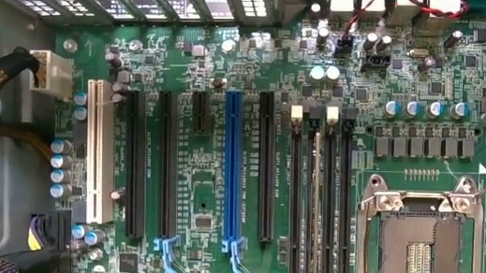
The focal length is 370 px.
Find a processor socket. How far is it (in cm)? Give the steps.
Pixel: (419, 255)
Endpoints: (355, 259), (481, 260)
Size in the image = √((481 - 355)² + (260 - 259)²) = 126 px
Physical size ≈ 7.8 cm
Distance from the camera = focal length × physical size / size in the image = 370 × 7.8 / 126 = 22.9 cm
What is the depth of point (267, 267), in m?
0.233
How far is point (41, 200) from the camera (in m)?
0.228
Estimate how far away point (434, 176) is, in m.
0.230
